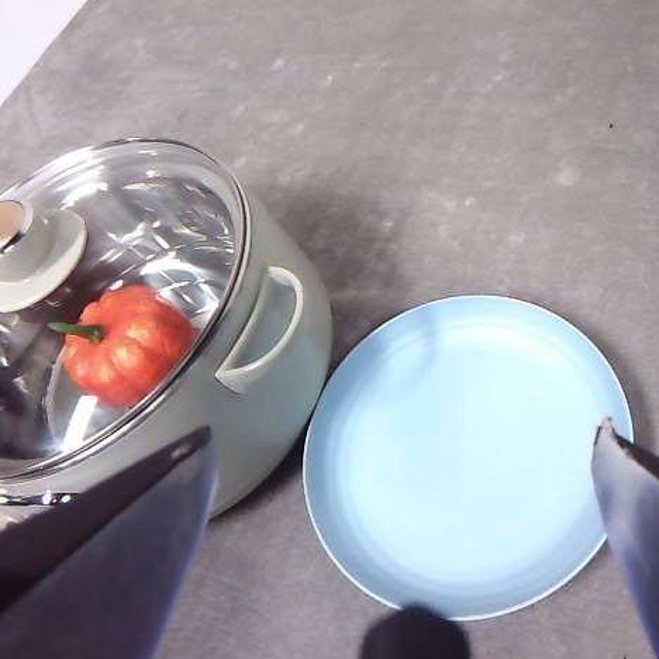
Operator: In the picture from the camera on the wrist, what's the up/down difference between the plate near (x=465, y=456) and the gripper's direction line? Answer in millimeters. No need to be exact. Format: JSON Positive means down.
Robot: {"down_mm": 149}
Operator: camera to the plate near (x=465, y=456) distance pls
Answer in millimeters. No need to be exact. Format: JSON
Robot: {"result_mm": 394}
